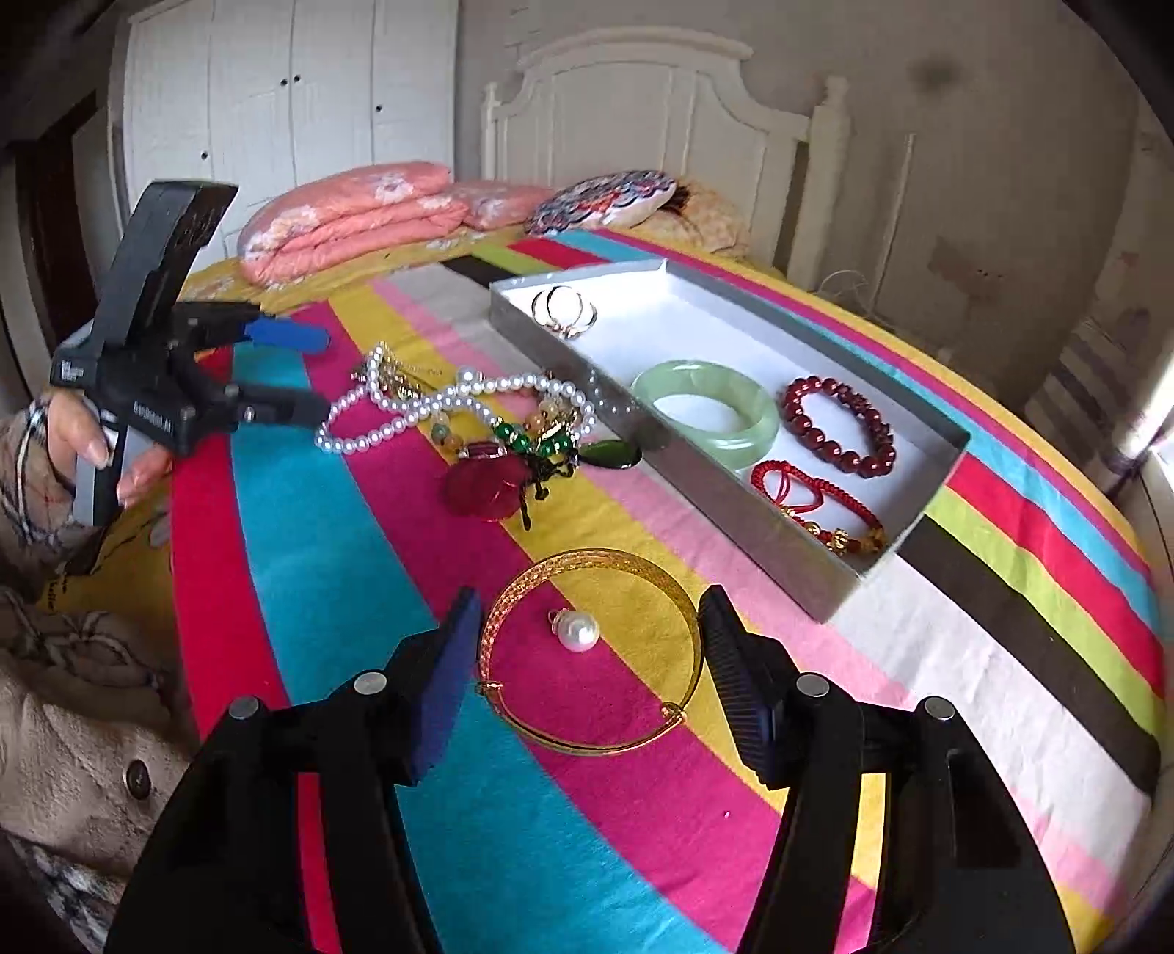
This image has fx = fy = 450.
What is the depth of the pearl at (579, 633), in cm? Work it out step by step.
Physical size ≈ 1.5 cm
Endpoints: (563, 609), (589, 648)
Apparent size = √((589 − 563)² + (648 − 609)²) = 47 px
Distance = focal length × physical size ÷ apparent size = 450 × 1.5 ÷ 47 = 14.4 cm
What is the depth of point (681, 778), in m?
0.114
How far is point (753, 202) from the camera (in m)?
0.944
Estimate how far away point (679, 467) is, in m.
0.191
